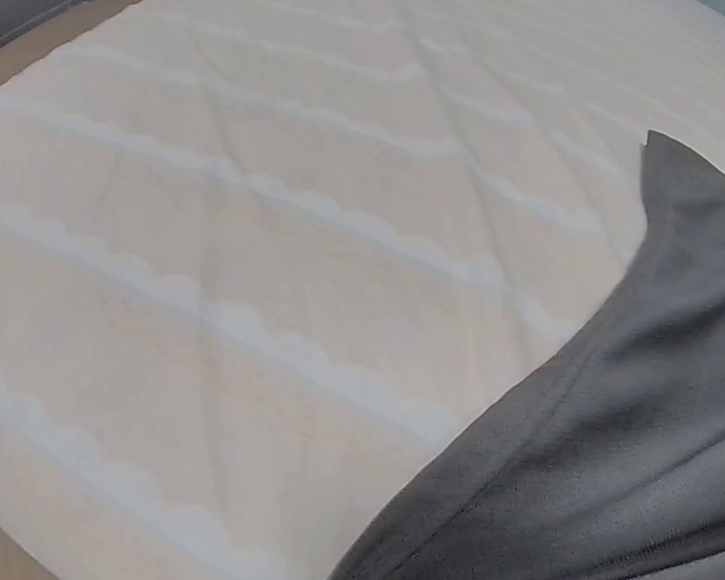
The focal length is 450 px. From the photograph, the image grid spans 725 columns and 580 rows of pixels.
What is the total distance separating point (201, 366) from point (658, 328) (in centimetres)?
20.5

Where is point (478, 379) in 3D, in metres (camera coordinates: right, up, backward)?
(0.047, -0.034, -0.177)

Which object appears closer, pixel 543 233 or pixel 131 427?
pixel 131 427

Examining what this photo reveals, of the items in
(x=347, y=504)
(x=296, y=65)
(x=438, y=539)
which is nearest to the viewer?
(x=438, y=539)

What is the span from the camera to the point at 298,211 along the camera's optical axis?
8.60 inches

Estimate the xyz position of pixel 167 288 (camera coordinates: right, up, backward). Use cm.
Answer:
(-8.2, 0.3, -18.3)

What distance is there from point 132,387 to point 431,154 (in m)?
0.197

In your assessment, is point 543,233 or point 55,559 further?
point 543,233

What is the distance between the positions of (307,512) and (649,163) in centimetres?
30.9

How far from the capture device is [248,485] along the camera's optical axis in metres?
0.142

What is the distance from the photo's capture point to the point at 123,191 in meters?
0.215

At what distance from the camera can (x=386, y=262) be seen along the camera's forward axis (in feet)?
0.676

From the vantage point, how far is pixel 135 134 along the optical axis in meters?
0.245

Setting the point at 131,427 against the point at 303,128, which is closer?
the point at 131,427

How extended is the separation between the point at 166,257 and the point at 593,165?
0.854 ft

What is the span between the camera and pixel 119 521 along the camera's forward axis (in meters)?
0.130

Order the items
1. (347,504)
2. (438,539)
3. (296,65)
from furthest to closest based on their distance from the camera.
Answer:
(296,65) > (347,504) > (438,539)

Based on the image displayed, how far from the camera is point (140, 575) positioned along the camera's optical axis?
12.3 cm

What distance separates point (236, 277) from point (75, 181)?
117 millimetres

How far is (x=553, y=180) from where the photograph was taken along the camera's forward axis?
0.862 ft

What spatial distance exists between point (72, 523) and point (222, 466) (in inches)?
2.50

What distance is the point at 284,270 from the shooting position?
7.72 inches

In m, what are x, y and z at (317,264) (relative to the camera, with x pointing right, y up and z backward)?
(-0.019, 0.012, -0.200)
